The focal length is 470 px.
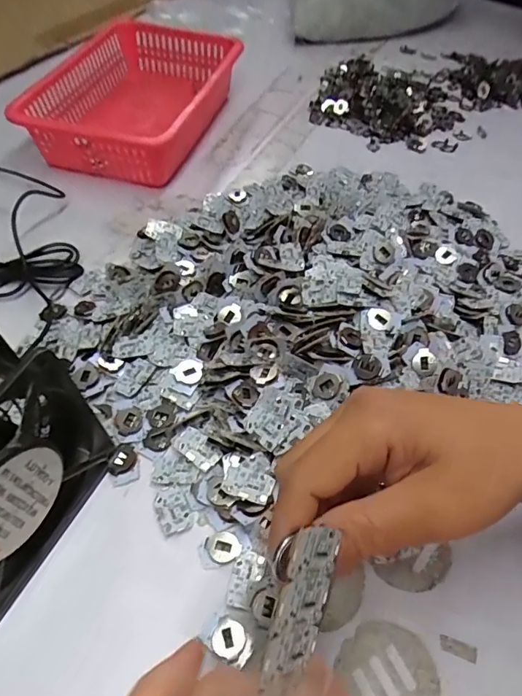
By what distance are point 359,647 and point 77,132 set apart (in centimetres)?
48.0

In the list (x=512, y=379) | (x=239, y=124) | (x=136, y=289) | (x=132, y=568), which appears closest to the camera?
(x=132, y=568)

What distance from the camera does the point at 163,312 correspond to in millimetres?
375

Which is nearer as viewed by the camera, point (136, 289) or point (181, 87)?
point (136, 289)

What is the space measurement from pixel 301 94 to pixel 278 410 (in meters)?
0.515

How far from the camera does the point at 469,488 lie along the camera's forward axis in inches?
7.07

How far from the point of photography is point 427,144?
56.7 centimetres

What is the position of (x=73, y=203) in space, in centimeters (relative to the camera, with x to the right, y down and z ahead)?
(-18.2, -14.0, 47.5)

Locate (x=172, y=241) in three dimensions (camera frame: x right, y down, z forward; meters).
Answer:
(-0.077, -0.093, 0.425)

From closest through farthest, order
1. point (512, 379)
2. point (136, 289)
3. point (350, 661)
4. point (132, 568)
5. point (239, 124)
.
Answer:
point (350, 661)
point (132, 568)
point (512, 379)
point (136, 289)
point (239, 124)

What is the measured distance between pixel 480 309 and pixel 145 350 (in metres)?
0.263

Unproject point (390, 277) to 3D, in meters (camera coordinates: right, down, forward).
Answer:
(0.105, -0.056, 0.381)

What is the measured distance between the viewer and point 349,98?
2.024 ft

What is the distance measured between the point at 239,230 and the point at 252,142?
18.5 centimetres

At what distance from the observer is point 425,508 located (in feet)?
0.587

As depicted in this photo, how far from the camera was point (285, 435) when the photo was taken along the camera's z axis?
0.938ft

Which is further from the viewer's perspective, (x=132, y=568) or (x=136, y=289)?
(x=136, y=289)

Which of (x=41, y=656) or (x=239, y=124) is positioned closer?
(x=41, y=656)

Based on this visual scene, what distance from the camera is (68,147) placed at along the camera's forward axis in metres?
0.492

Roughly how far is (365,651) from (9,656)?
18.6 centimetres

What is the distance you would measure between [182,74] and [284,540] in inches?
25.49

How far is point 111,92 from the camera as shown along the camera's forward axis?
1.960ft

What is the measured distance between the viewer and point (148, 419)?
326mm
